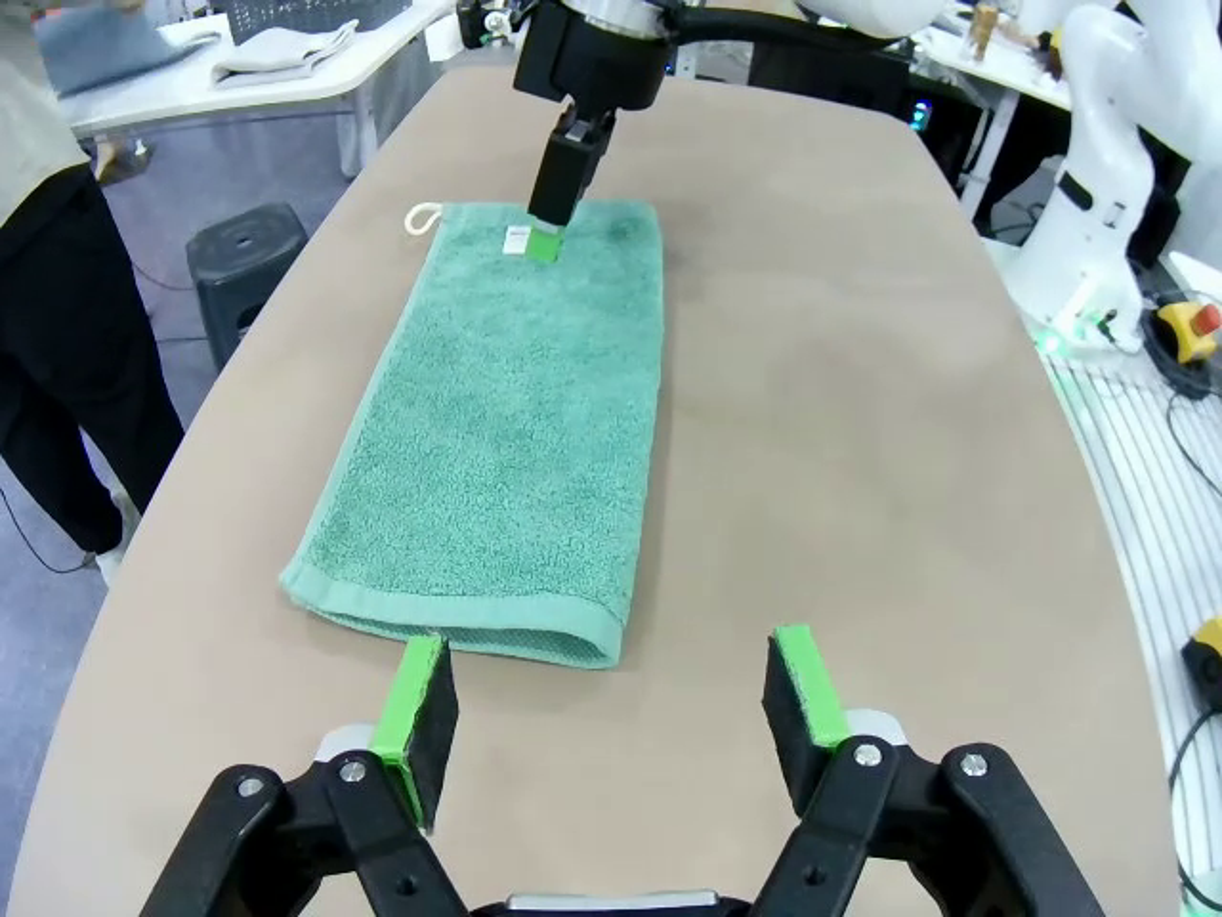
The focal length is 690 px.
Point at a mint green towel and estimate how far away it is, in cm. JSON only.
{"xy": [482, 507], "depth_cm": 36.0}
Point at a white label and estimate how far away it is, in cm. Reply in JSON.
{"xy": [516, 237], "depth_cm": 51.1}
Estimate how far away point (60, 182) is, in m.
0.576
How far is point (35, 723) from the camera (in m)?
1.024
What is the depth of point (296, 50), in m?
0.755
